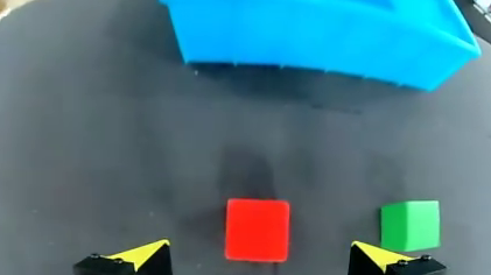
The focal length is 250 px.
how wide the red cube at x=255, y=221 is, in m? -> About 0.029 m
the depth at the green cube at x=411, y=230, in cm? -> About 11.9 cm
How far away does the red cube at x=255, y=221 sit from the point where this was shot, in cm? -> About 11.4 cm
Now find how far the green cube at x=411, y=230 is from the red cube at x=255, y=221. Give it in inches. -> About 3.6 in
